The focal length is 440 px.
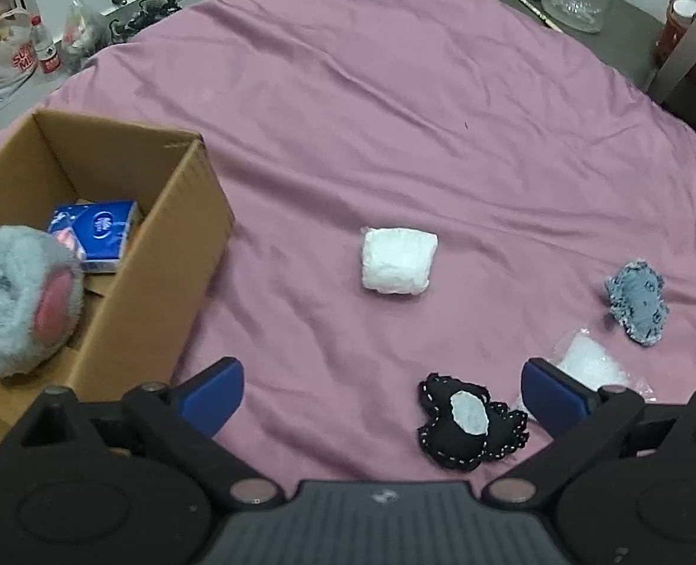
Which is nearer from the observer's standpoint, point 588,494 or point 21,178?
point 588,494

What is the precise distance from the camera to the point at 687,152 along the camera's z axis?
0.367 m

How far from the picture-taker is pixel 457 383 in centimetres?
24.2

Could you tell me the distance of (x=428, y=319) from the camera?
0.893 ft

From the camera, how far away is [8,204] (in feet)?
0.768

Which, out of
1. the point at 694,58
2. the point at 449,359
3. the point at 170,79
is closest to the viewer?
the point at 449,359

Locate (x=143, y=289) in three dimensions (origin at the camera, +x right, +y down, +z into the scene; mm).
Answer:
(-98, 4, 196)

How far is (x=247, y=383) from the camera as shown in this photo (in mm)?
248

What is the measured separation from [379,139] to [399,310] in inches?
6.13

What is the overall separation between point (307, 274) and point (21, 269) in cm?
18.2

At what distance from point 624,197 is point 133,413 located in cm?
40.9

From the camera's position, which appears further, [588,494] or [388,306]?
[388,306]

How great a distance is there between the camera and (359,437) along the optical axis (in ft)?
0.764

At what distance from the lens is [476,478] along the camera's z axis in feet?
0.730

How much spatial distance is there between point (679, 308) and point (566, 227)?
12.8 centimetres

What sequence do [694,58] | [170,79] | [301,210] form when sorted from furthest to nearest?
[694,58], [170,79], [301,210]

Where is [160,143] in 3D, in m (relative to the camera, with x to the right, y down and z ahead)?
(-0.108, -0.078, 0.228)

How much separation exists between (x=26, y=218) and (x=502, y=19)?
54.3 centimetres

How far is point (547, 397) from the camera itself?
0.375 feet

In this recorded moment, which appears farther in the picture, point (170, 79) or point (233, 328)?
point (170, 79)

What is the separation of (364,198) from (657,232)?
268 millimetres

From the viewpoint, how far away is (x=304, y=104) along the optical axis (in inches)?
14.34

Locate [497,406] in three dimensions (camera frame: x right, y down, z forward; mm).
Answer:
(85, 73, 239)
